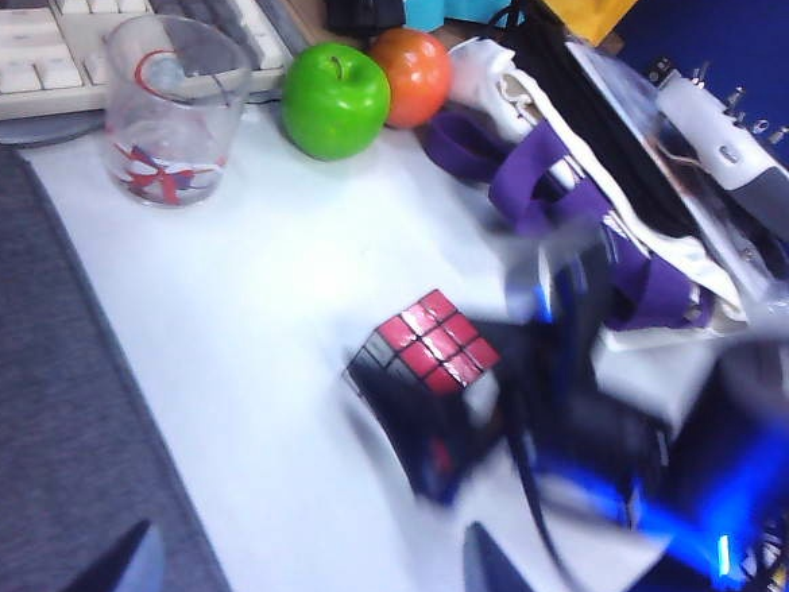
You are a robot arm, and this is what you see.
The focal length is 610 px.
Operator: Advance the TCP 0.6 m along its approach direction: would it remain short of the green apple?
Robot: no
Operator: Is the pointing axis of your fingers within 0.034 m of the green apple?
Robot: yes
